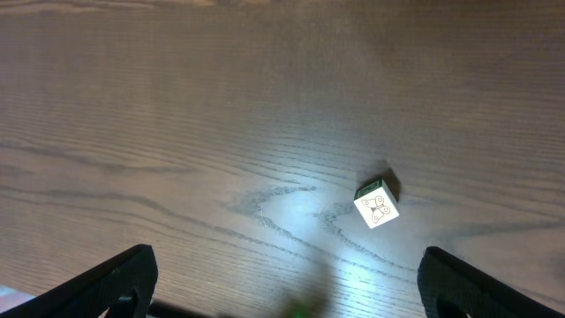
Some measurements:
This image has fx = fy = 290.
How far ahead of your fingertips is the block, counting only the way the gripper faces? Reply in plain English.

I'd say 14 centimetres.

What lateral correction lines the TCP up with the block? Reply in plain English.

From here, 8 centimetres to the right.

